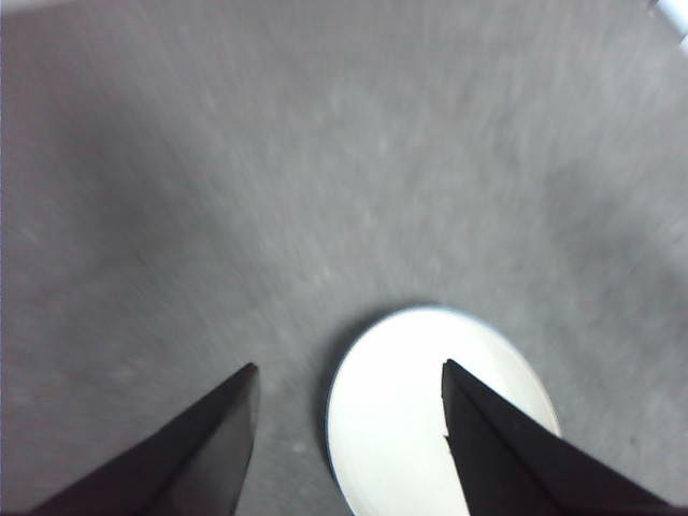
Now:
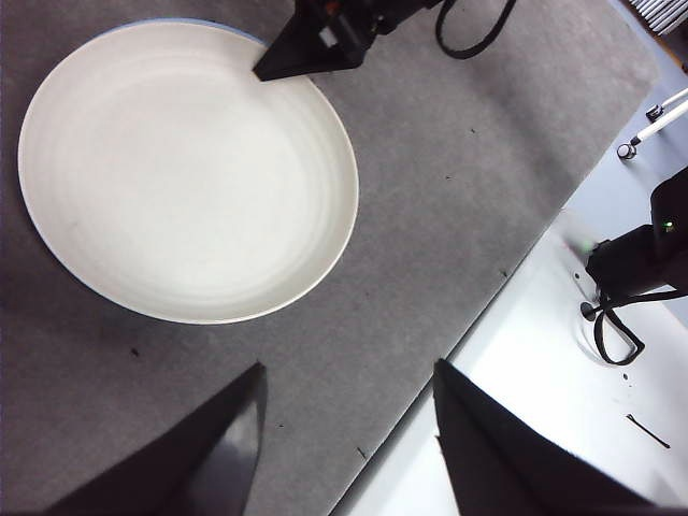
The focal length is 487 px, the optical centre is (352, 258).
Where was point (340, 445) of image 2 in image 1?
out of view
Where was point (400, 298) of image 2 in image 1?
out of view
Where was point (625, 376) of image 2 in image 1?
out of view
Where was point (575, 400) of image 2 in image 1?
out of view
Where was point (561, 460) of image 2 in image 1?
on the gripper
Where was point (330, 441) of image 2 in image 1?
out of view
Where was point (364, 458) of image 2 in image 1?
out of view
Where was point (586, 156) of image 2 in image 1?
out of view
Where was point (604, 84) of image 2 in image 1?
out of view
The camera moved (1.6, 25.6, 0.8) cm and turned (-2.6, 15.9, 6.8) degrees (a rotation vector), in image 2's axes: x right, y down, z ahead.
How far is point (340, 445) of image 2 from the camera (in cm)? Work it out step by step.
Match in image 1: out of view, so can't triangulate
Estimated depth ~ 32.3 cm
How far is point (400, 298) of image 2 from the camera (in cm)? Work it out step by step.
Match in image 1: out of view, so can't triangulate
Estimated depth ~ 39.1 cm
